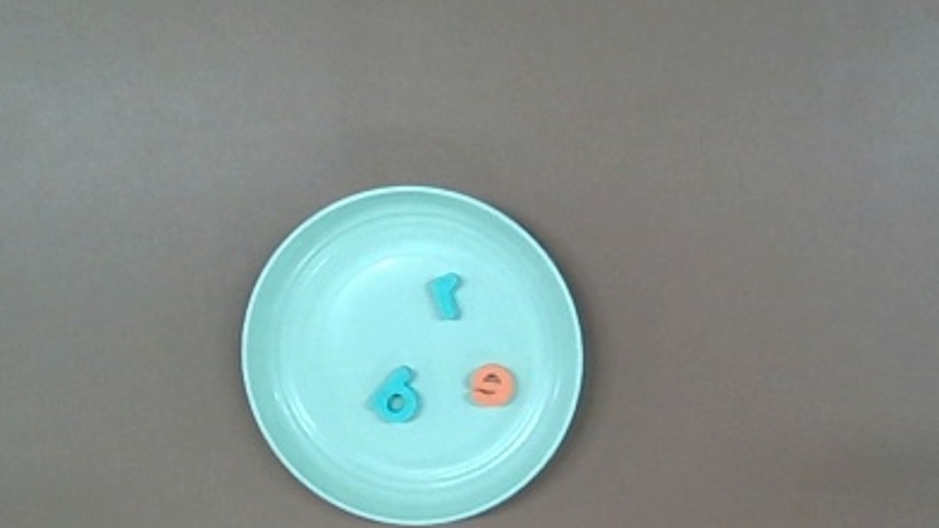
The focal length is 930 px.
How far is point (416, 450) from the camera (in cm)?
56.6
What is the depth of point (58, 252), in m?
0.556
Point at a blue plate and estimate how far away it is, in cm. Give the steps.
Position in the image: (402, 311)
Edge pixels: (242, 355), (581, 355)
Apparent size = 581 - 242 = 339 px
True size: about 19.8 cm
Distance from the camera = focal length * true size / apparent size = 930 * 19.8 / 339 = 54.3 cm
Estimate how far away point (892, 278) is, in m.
0.551
